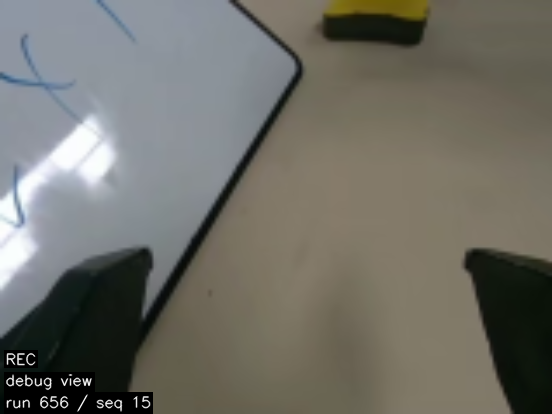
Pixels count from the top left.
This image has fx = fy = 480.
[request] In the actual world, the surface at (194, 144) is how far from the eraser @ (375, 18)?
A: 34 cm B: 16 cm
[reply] B
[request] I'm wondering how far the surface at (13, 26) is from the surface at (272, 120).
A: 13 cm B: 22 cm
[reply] A
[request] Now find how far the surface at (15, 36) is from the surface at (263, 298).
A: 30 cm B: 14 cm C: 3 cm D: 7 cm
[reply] B
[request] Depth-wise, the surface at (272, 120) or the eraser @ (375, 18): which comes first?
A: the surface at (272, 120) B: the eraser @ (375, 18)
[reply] A
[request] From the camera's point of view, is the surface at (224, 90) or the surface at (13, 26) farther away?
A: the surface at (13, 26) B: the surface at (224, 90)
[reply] B
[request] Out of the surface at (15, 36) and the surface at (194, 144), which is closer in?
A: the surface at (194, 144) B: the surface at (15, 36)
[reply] B
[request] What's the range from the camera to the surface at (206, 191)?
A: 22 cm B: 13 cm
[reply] A
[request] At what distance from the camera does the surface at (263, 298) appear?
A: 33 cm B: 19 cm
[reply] B
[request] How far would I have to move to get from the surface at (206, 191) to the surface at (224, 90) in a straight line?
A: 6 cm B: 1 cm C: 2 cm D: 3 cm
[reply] A
